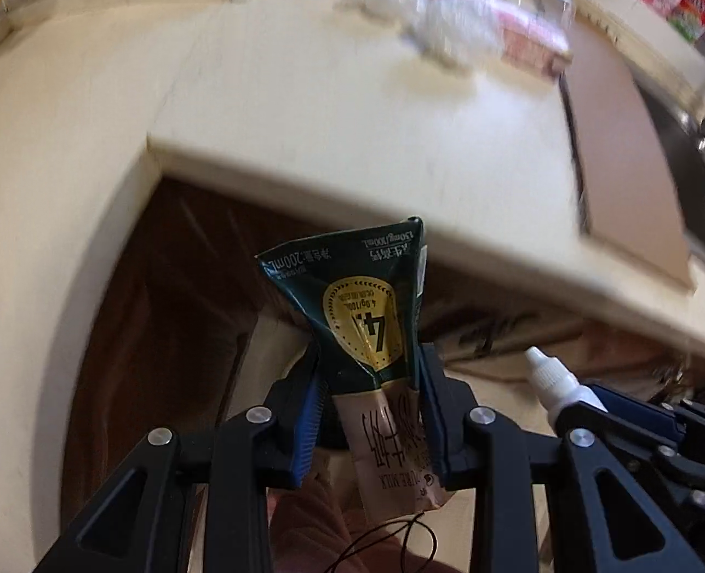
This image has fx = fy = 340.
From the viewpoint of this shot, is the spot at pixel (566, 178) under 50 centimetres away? Yes.
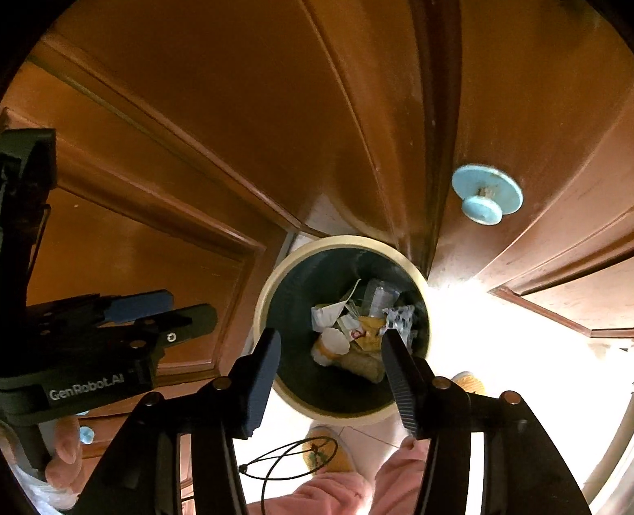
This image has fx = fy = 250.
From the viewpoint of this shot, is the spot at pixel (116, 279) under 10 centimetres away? No.
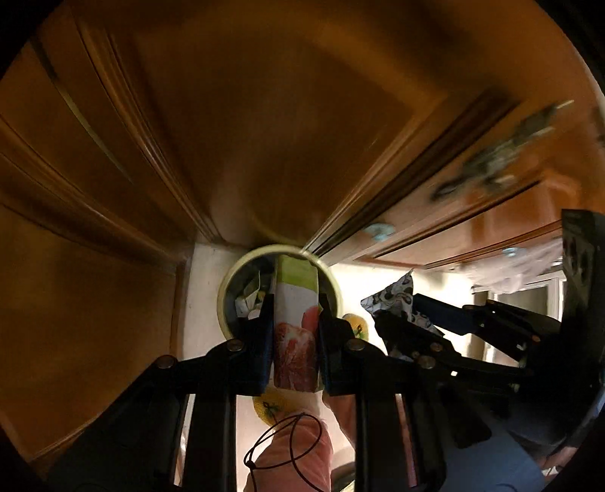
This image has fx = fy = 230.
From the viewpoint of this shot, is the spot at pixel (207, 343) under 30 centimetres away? No.
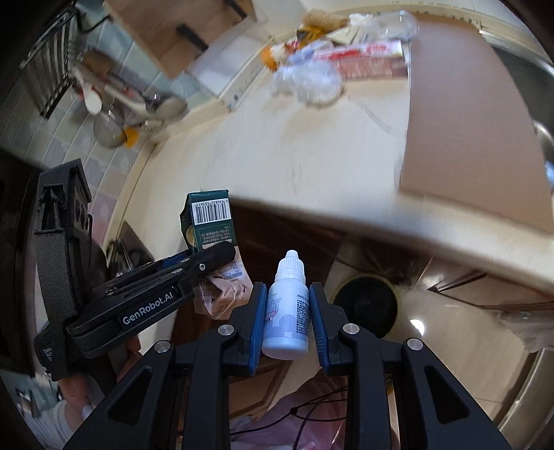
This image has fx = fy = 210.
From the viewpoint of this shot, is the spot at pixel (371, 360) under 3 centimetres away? No.
